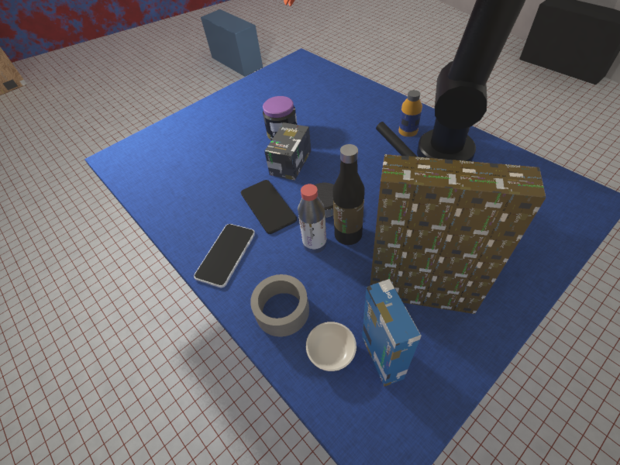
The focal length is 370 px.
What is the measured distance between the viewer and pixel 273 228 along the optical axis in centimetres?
82.4

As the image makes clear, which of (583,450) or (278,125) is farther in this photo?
(583,450)

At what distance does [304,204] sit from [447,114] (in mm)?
379

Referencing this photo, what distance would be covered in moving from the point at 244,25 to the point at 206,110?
5.840ft

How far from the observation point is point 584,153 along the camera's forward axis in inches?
78.33

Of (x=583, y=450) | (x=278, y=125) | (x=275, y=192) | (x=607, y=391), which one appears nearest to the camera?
(x=275, y=192)

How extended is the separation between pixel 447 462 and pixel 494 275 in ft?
3.00

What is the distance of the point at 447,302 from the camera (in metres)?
0.66

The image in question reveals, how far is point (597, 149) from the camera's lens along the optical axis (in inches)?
78.89

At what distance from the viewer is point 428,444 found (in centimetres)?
55.3

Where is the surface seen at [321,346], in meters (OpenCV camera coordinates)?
(0.020, 0.201, 0.654)

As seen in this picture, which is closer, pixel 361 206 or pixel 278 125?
pixel 361 206

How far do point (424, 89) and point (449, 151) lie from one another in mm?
1816

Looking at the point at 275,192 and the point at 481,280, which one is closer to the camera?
the point at 481,280

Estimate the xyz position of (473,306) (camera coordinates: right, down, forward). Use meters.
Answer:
(0.287, 0.130, 0.654)

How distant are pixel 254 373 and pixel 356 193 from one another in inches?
38.84

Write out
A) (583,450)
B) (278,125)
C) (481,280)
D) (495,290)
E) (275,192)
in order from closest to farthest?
(481,280) < (495,290) < (275,192) < (278,125) < (583,450)

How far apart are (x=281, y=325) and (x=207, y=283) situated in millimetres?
204

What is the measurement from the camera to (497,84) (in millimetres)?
2446

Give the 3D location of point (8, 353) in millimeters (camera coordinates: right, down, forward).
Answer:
(-1241, 495, 1529)

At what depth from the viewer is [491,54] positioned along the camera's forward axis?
699mm

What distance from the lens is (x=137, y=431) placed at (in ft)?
4.29

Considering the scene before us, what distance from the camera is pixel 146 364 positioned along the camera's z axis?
1.45 meters
